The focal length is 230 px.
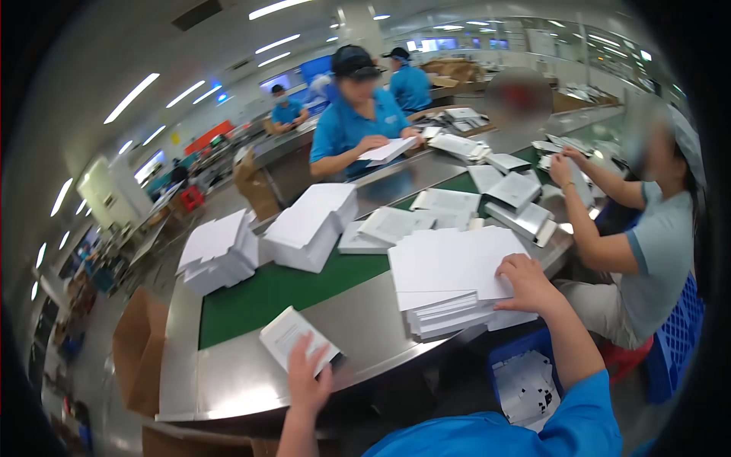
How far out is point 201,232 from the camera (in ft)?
2.33

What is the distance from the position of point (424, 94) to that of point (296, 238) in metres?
1.84

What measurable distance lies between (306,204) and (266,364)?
0.50 meters

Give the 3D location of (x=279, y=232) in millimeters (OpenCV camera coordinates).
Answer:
(-239, -32, 690)

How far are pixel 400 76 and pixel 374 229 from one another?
171.1cm

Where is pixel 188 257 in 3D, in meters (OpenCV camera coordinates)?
(-0.582, 0.049, 0.650)

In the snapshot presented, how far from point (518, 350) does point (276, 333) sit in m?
1.06

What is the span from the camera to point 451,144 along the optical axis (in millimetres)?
900

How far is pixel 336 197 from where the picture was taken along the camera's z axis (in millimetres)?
738

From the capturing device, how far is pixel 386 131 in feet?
2.95

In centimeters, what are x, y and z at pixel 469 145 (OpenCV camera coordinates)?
(49.2, -42.6, 87.1)

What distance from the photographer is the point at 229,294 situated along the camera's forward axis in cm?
71.4

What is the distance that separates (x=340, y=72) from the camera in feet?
2.35

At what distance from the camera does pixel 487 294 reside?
0.38m

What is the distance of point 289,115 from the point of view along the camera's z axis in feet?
7.62

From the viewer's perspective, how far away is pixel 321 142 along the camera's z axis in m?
0.90

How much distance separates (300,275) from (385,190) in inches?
22.42

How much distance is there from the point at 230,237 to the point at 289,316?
303mm
